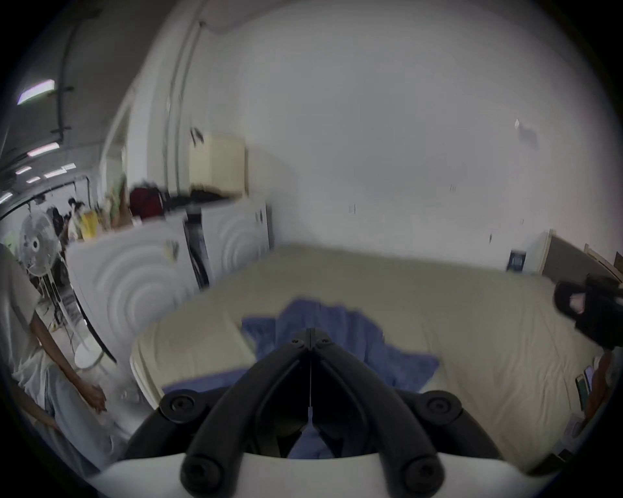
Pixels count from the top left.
(1) Tell me the distance from the viewpoint to pixel (434, 340). Report lengths in cm.
Solution: ~33.8 centimetres
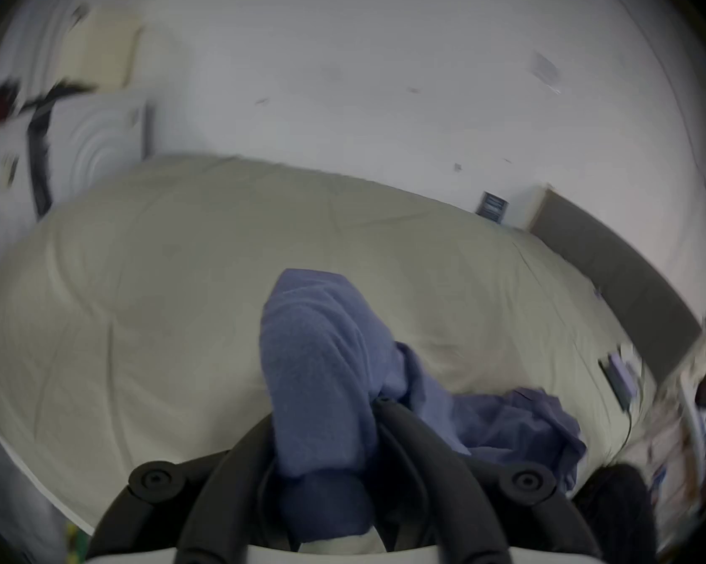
(2) Tell me the distance from the viewpoint to pixel (382, 234). Report lengths in cm.
Solution: ~54.2 centimetres
